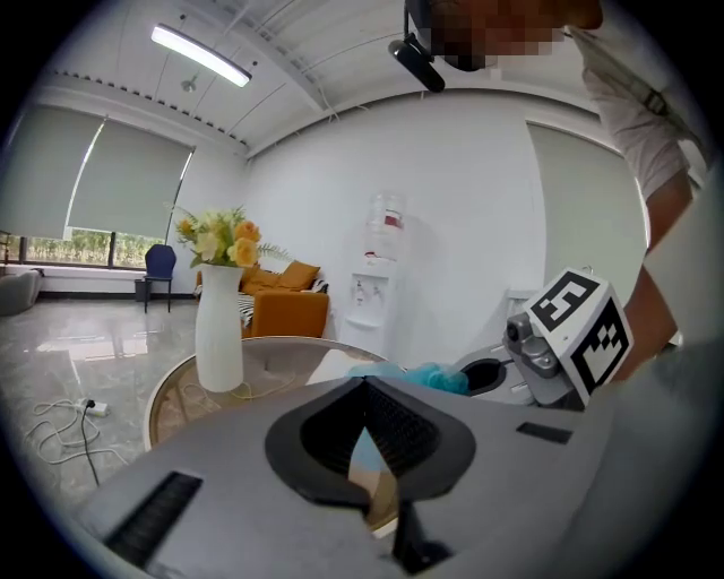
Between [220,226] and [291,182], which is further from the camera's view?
[291,182]

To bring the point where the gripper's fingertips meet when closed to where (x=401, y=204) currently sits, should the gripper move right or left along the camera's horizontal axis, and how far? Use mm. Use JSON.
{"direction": "right", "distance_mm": 256}

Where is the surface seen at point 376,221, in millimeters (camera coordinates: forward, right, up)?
(1077, 90, 453)

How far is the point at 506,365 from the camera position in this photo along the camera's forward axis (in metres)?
0.127

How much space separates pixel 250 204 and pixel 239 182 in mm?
773

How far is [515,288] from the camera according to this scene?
0.920 meters

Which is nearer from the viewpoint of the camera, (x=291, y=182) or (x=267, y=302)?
(x=267, y=302)

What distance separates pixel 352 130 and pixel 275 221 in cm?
145.2

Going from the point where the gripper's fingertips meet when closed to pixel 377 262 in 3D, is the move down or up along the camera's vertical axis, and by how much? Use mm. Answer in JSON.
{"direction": "up", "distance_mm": 216}

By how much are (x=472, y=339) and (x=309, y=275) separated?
142.4cm

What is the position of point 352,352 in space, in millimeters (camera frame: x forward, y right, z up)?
(618, -37, -235)

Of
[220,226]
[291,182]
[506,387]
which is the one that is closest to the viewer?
[506,387]

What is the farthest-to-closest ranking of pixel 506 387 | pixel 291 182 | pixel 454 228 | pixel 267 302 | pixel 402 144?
pixel 291 182 > pixel 402 144 > pixel 454 228 > pixel 267 302 > pixel 506 387

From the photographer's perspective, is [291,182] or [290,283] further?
[291,182]

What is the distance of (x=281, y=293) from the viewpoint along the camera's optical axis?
109.4cm

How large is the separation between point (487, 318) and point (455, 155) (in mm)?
1299

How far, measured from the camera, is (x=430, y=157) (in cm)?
117.4

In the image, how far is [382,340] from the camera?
99.9cm

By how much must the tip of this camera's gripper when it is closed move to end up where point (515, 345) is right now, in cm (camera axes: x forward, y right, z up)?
(1.3, 13.4, 0.2)

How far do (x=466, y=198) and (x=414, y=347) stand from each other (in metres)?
1.183

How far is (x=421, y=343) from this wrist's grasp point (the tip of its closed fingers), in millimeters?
1209

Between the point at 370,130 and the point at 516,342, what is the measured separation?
218.5 cm

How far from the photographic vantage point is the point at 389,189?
4.367ft

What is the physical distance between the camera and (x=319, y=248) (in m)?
1.637

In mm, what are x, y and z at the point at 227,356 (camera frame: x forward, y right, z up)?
(259, -251, -126)

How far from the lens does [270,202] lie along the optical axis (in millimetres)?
2084

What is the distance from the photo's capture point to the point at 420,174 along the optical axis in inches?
47.82
